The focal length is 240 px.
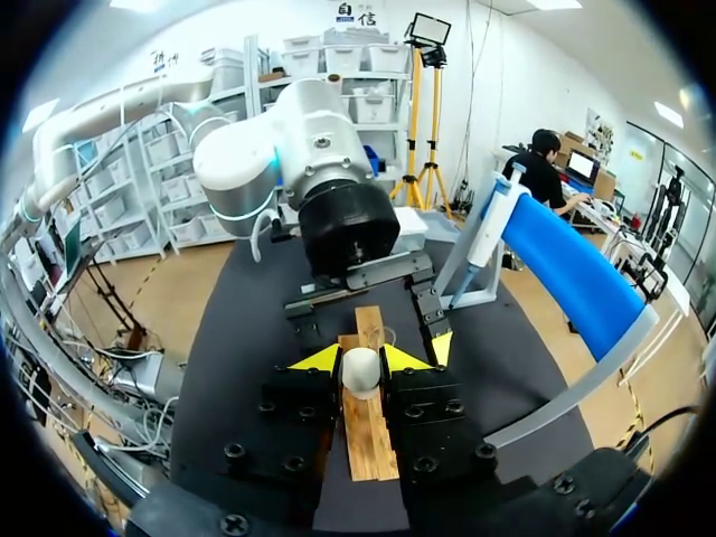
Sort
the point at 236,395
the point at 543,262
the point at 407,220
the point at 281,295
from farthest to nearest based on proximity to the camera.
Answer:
1. the point at 407,220
2. the point at 281,295
3. the point at 236,395
4. the point at 543,262

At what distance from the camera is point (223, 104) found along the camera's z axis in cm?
155.0

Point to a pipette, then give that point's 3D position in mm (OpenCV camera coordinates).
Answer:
(489,229), at (159, -40, 265)

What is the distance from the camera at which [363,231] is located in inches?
5.93

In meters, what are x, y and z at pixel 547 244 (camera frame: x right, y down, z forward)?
(0.201, -0.019, 0.199)

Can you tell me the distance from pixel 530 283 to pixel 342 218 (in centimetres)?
197.9

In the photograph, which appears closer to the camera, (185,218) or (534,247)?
(534,247)

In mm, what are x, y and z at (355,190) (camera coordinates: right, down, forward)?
(-5, -47, 151)

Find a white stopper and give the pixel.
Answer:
(360, 371)

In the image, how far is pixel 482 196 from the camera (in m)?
0.305

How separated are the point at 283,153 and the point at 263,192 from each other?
0.074 meters

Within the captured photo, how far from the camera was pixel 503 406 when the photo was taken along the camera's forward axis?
26.9 cm

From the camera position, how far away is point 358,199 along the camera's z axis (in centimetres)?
14.8

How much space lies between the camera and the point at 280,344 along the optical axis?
38.6 cm

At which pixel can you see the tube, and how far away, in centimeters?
(380, 336), 30.3 centimeters

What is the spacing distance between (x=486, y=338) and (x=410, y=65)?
6.030 ft

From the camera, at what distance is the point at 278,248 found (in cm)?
62.0

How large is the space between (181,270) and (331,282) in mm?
2281

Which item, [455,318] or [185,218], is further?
[185,218]

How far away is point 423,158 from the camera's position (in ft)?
7.249
